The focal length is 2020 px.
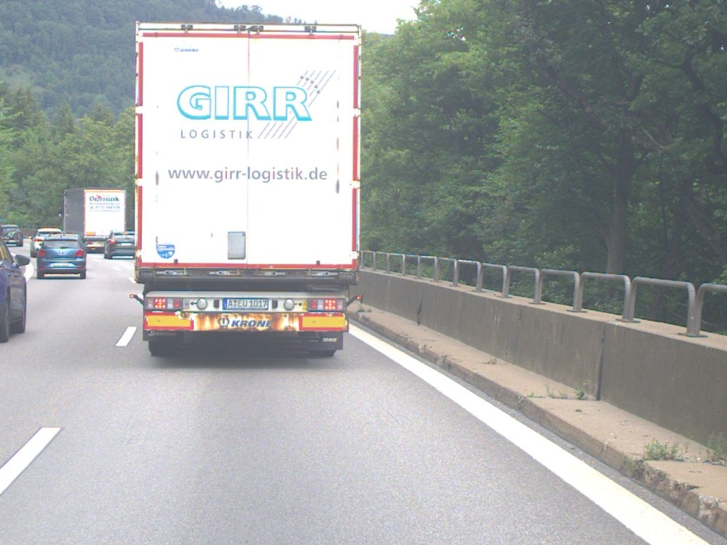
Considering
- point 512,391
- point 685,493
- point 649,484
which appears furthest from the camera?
point 512,391

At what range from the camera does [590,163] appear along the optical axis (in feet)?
157

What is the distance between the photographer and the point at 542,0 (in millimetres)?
42702

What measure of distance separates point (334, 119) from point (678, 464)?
10033 mm

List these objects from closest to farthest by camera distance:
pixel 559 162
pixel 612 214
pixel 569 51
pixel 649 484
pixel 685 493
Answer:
pixel 685 493
pixel 649 484
pixel 569 51
pixel 559 162
pixel 612 214

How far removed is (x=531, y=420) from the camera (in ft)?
56.6

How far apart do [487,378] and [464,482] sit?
30.3ft

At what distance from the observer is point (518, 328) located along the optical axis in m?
24.2

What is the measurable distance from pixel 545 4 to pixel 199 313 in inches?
865

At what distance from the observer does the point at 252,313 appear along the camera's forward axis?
22373 mm

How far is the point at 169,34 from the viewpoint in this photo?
72.5 feet

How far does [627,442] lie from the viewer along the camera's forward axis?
14.4 metres

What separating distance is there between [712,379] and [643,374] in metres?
2.50

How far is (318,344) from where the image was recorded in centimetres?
2399

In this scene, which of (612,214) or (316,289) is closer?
(316,289)

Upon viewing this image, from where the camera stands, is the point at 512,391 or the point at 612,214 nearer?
the point at 512,391

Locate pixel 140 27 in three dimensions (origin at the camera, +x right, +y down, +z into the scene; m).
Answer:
(-2.42, -2.65, 21.81)

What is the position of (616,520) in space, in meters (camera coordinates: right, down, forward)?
(1.37, 1.34, 11.03)

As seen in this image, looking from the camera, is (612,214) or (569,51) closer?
(569,51)

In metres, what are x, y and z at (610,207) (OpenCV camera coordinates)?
(5.74, -1.51, 47.06)

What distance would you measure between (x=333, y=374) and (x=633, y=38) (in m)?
23.0

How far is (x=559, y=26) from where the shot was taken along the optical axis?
4863 cm

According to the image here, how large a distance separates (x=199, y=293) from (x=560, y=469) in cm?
935
